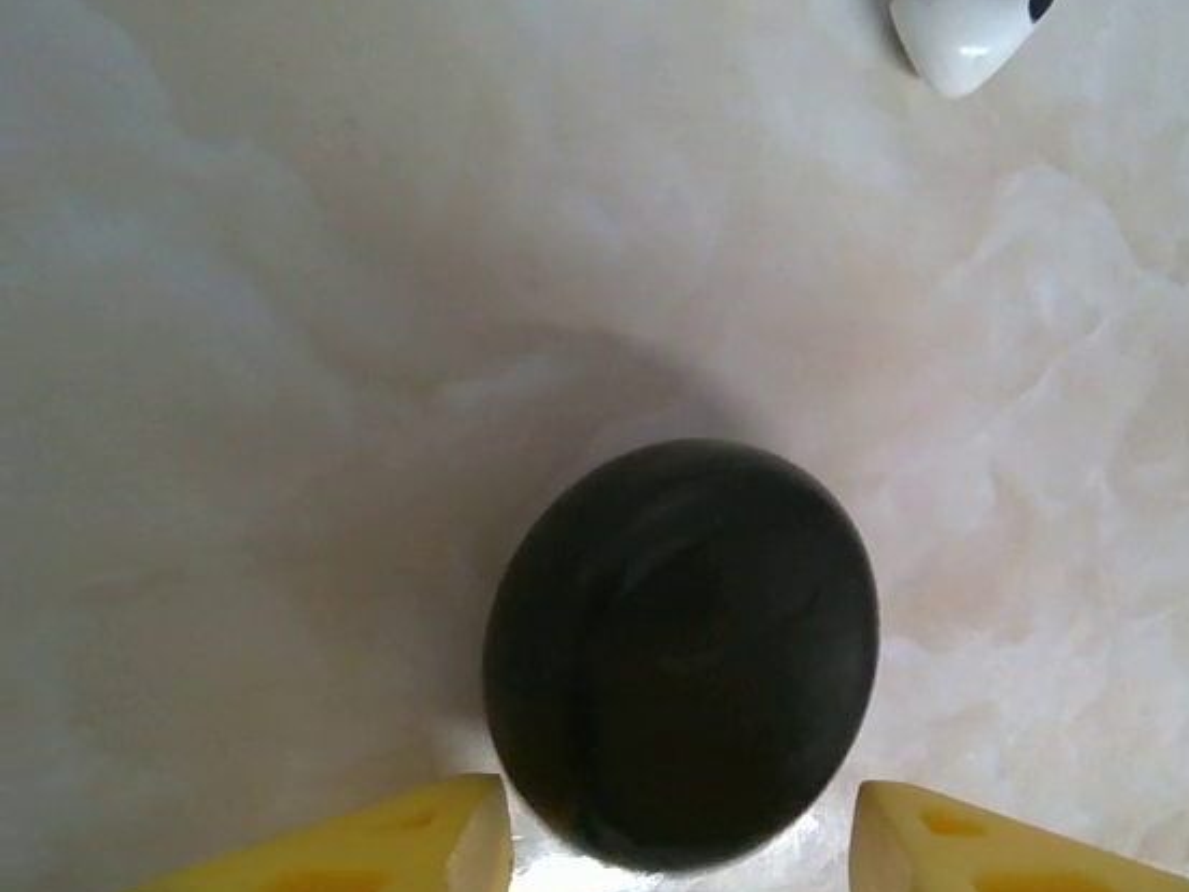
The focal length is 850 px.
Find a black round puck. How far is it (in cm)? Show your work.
Position in the image: (681, 653)
Edges: (679, 440), (679, 871)
Span in the image = 871 − 440 = 431 px
Actual span ≈ 4.6 cm
Distance = focal length × actual span / span in the image = 850 × 4.6 / 431 = 9.1 cm
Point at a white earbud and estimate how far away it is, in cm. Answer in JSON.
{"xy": [961, 33], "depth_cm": 10.5}
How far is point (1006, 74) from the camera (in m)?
0.12
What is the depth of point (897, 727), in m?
0.13
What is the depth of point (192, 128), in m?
0.08
